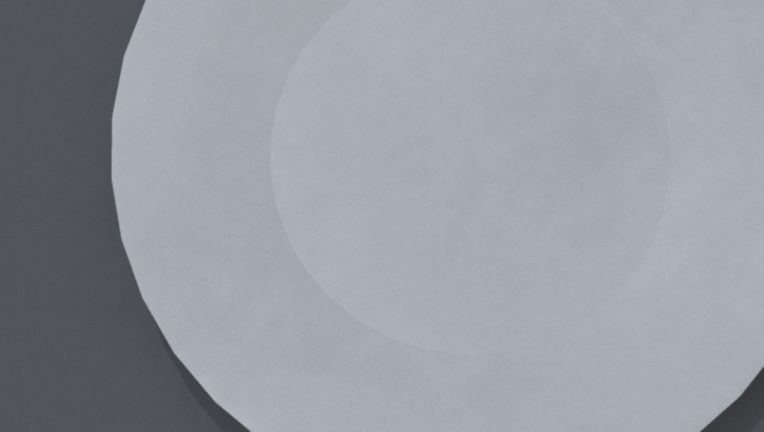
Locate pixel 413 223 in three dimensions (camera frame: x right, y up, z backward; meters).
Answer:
(0.009, -0.002, -0.535)

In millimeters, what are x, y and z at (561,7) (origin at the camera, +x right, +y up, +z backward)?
(52, 60, -546)

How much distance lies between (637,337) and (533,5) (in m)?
0.101

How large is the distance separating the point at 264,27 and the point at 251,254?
66 mm

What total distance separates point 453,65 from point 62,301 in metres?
0.131

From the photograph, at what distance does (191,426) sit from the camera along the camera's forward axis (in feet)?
1.737

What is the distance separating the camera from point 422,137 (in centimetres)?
54.0

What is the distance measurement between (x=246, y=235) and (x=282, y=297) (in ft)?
0.067

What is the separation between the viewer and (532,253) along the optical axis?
0.534 metres

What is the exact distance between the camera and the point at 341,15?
54.6cm

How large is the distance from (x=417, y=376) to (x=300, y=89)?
0.294 ft

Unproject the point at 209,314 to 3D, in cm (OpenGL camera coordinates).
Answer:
(-4.8, -2.7, -51.9)

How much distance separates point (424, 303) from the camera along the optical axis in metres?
0.531

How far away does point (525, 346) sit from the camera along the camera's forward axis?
0.529 metres

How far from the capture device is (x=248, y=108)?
538 millimetres

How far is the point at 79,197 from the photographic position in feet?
1.775

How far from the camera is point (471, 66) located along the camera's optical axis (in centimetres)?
54.3
